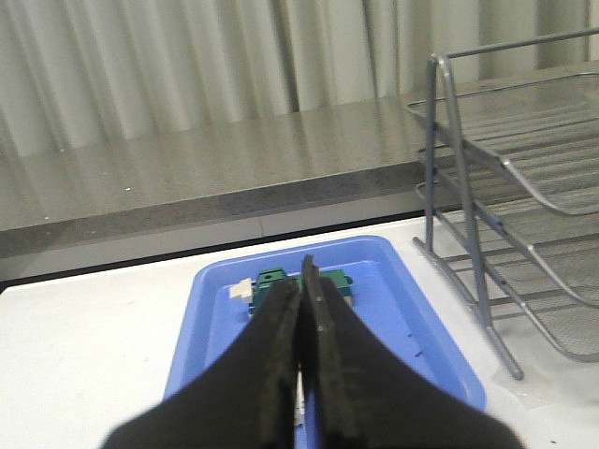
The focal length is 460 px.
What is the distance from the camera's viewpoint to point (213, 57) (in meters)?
1.143

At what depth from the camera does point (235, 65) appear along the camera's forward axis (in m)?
1.154

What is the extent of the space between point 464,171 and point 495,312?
0.550 ft

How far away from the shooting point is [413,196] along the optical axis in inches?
28.84

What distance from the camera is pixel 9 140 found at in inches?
46.97

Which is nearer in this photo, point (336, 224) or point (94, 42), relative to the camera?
point (336, 224)

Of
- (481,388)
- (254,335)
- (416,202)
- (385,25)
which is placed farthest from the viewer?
(385,25)

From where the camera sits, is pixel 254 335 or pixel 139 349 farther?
pixel 139 349

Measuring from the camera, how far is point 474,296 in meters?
0.504

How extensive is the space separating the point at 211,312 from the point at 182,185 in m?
0.276

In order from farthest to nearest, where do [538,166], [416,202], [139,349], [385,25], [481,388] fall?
[385,25] > [416,202] > [139,349] > [538,166] > [481,388]

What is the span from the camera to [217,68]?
45.29 inches

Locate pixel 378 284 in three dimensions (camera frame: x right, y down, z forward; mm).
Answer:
(96, 100, 566)

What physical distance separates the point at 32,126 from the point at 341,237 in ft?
3.058

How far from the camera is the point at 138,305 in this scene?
618 millimetres

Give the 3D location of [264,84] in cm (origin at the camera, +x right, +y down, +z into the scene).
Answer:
(-9.3, -30.9, 119.1)

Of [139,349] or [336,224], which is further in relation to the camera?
[336,224]

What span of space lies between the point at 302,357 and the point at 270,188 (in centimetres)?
60.0

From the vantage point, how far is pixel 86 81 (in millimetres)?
1187

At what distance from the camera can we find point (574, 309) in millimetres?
459

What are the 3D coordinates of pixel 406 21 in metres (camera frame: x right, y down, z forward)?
(0.261, -0.447, 1.135)

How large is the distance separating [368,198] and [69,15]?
89.8 cm

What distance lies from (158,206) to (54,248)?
0.177 meters
